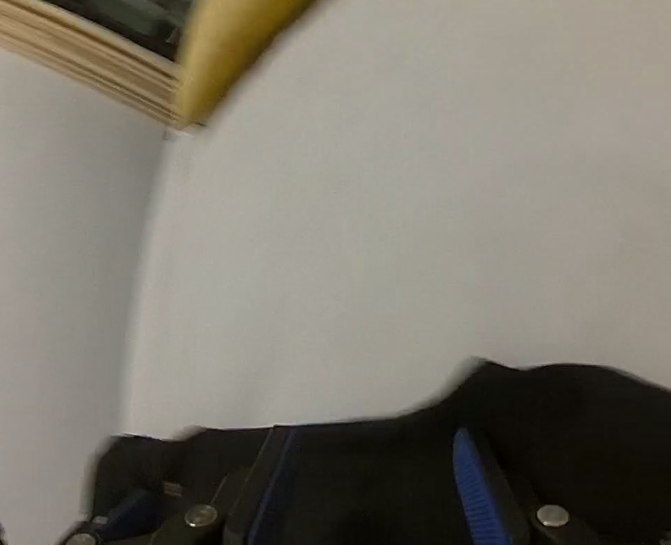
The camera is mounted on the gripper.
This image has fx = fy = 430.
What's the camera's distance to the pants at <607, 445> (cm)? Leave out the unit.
8.4
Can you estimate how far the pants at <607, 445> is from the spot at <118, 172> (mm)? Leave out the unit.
1920
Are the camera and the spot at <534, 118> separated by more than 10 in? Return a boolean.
False
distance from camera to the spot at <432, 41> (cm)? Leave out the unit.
23.7
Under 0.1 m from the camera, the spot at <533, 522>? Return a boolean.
True
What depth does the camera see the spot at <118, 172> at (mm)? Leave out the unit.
1646
